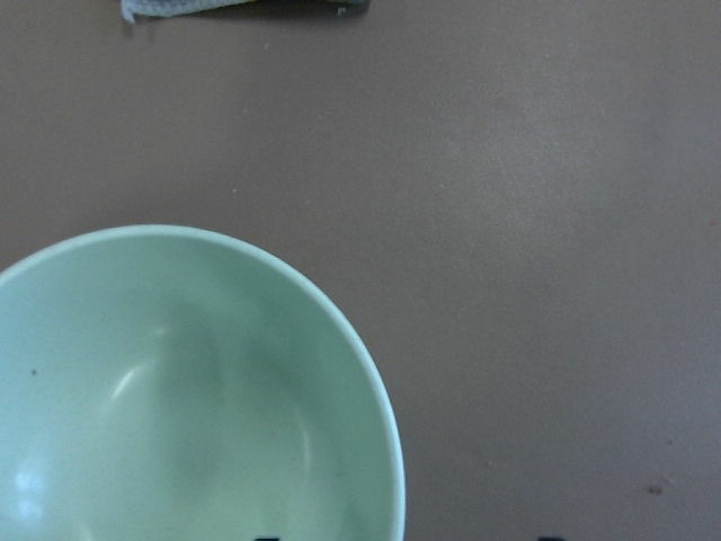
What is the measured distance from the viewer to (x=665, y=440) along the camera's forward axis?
0.579 feet

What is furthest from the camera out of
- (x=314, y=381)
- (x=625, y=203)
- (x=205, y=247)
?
(x=625, y=203)

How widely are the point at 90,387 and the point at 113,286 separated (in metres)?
0.04

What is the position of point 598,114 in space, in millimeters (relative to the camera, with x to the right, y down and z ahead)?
(94, -61, 206)

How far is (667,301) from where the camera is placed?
0.19 metres

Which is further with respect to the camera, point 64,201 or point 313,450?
point 64,201

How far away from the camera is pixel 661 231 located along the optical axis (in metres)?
0.19

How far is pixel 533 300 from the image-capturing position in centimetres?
19.0

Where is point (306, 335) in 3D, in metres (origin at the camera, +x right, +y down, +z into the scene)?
(-0.018, 0.022, 0.170)

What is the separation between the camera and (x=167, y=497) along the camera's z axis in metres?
0.18

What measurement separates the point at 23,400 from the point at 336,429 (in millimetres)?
101

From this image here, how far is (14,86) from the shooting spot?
0.22 meters

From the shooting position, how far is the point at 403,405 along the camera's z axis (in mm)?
182

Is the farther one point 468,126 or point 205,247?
point 468,126

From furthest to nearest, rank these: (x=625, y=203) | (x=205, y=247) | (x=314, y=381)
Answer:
(x=625, y=203)
(x=314, y=381)
(x=205, y=247)

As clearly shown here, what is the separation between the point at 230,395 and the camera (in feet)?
0.61

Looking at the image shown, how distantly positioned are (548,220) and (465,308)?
47 millimetres

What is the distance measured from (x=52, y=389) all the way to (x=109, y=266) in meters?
0.05

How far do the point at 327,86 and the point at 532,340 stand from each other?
12.9cm

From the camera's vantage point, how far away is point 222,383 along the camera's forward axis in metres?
0.19

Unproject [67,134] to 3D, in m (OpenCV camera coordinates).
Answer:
(-0.121, -0.055, 0.213)

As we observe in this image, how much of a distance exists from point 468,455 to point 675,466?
6.9cm

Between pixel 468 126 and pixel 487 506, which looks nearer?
pixel 487 506
